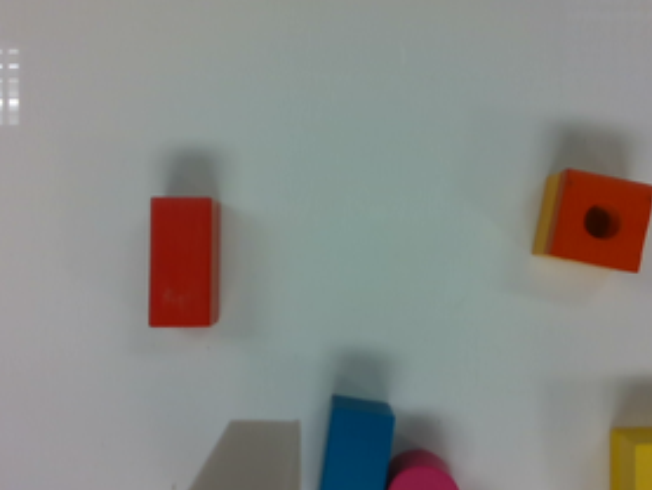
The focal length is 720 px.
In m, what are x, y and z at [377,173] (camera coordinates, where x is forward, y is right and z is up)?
(0.356, 0.026, 0.035)

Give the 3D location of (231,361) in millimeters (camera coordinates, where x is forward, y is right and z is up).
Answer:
(358, -47, -58)

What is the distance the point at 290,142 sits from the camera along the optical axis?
0.357 meters

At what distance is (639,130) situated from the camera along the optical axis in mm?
352

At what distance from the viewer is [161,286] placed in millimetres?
330

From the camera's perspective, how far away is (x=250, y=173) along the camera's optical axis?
1.172 ft

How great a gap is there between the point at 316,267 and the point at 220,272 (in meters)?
0.048

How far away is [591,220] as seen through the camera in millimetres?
340

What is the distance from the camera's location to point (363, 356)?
35.6cm

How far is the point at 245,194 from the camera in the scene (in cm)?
35.7

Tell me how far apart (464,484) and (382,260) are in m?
0.117

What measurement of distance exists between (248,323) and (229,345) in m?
0.014

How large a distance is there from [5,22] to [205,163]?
0.391 ft

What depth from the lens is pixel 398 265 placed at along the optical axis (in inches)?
13.99

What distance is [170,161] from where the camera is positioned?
358 mm

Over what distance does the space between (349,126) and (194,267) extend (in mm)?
103

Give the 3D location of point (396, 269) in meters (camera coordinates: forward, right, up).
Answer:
(0.355, 0.035, -0.012)

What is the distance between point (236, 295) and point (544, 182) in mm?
161
